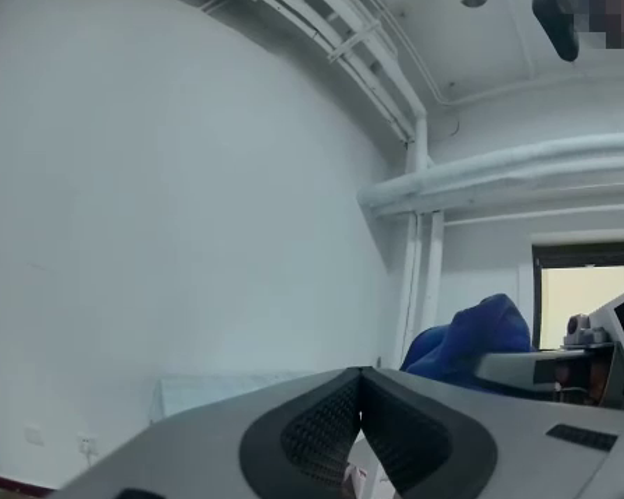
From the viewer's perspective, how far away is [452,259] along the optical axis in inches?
51.56

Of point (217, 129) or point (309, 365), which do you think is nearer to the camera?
point (217, 129)

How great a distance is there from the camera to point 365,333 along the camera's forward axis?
149.1 centimetres

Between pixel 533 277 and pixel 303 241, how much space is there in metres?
1.485

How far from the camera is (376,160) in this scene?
1783 mm

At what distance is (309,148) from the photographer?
1.337m

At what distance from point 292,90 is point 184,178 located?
94.0 cm

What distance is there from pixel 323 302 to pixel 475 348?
1.194m

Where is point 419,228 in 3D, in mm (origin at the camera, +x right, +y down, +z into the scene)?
(785, -165, 1415)

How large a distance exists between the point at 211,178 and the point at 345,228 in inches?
35.14

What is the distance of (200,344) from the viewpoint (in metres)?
0.868

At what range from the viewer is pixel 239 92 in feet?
3.480

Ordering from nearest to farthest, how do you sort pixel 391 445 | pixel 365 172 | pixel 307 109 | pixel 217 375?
pixel 391 445, pixel 217 375, pixel 307 109, pixel 365 172

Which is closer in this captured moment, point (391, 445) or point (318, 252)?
point (391, 445)

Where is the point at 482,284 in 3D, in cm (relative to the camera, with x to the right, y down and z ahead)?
(112.6, 22.6, 110.1)

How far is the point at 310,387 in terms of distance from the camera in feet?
0.268

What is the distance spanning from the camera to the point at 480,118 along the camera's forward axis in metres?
1.268

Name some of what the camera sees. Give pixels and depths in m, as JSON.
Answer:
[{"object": "cloth", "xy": [471, 340], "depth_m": 0.134}]
